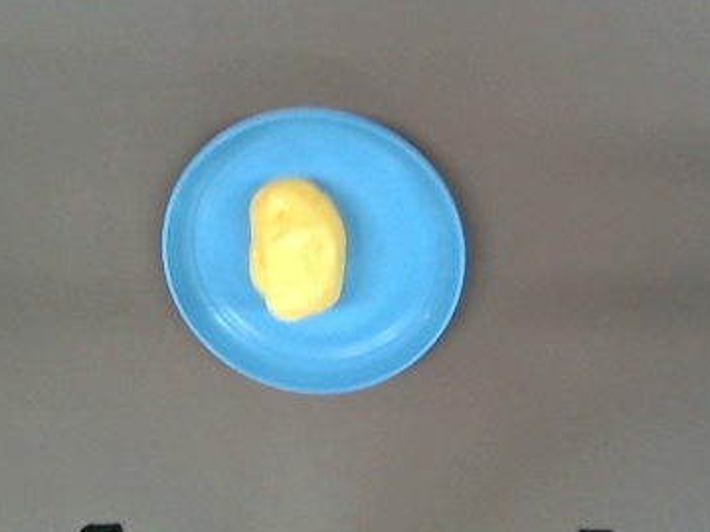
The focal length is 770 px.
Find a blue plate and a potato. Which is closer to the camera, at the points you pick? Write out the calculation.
Blue plate: pixel (408, 287), depth ≈ 51.7 cm
Potato: pixel (297, 248), depth ≈ 46.8 cm
Compare the depths: 46.8 < 51.7
Answer: potato
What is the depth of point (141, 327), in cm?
54.4
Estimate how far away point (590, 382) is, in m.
0.550
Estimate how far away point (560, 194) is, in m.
0.501
